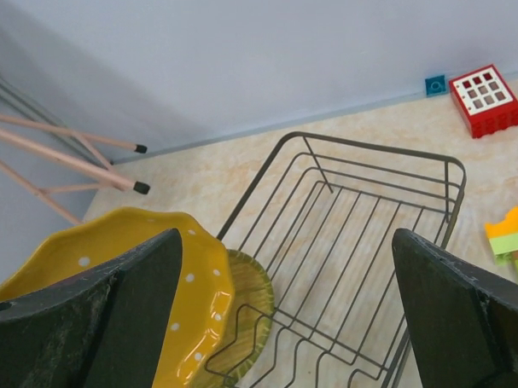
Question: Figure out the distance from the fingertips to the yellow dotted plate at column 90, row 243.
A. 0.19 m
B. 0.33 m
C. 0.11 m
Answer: A

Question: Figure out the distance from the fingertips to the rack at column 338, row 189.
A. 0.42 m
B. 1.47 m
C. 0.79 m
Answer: A

